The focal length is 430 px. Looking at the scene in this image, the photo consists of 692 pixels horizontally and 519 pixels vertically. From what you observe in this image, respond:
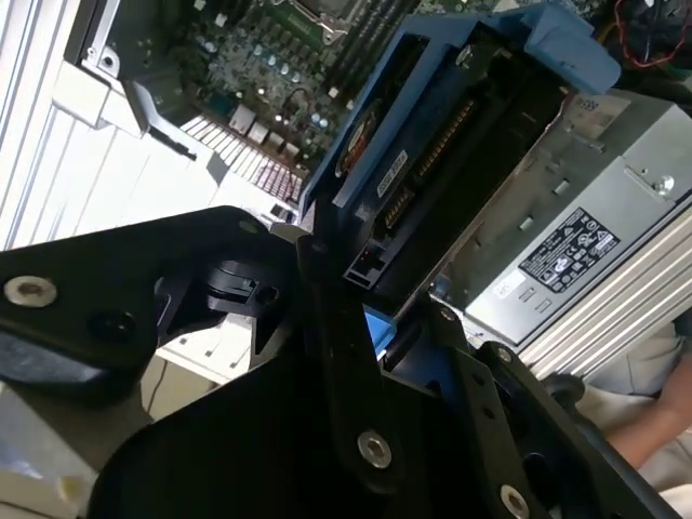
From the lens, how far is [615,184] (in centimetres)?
31.1

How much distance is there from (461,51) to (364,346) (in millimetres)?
79

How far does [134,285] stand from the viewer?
0.076m

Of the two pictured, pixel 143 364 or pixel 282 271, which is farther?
pixel 282 271

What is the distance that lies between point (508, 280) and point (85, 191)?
46.0cm

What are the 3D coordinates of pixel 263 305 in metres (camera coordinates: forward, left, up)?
(0.107, 0.020, -0.012)

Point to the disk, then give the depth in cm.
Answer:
[433,142], 10.5 cm

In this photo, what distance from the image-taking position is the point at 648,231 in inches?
12.93

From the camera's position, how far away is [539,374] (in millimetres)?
627

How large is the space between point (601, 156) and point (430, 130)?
0.274 metres

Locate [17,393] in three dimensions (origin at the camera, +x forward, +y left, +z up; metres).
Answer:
(0.060, 0.046, -0.019)

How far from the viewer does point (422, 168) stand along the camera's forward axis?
106mm

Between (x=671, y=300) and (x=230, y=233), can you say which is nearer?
(x=230, y=233)

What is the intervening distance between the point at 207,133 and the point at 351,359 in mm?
323

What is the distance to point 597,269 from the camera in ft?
1.134

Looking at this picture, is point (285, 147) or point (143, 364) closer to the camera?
point (143, 364)

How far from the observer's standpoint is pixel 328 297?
0.309 feet

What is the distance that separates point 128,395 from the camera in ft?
0.219
